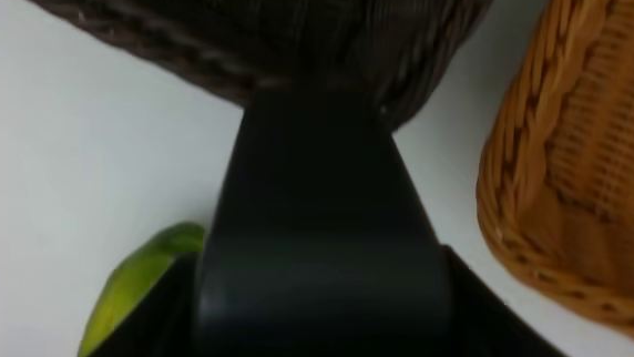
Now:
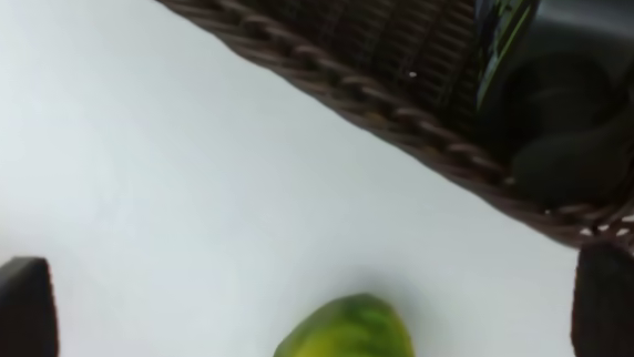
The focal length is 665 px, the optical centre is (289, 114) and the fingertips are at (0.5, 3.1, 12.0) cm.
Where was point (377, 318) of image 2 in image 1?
[188, 242]
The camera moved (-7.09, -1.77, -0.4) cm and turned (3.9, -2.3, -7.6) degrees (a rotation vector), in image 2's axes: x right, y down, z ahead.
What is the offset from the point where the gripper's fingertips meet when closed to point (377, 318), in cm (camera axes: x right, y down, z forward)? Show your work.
In image 1: (188, 242)
Lens distortion: small
Without the rotation = (188, 242) rotated by (-3.9, 2.3, 7.6) degrees = (195, 276)
Parallax in x = 195 - 377 = -182 px
Pixels from centre = 195 - 289 = -94 px
Depth = (focal length · move right - pixels from centre · move ahead) / parallax = (665 · (-7.09) - (-94) · (-0.4)) / (-182) = (-4714.85 - 37.6) / (-182) = -4752.45 / (-182) = 26.1 cm
Right of the camera = (x - centre x) · depth / focal length = (377 - 289) · 26.1 / 665 = 3.5 cm
Down from the camera = (y - centre y) · depth / focal length = (318 - 114) · 26.1 / 665 = 8.0 cm
Offset = (right, down, depth) - fingertips = (3.5, 8.0, 26.1) - (0.5, 3.1, 12.0) = (3.0, 4.9, 14.1) cm
Between the fingers? no
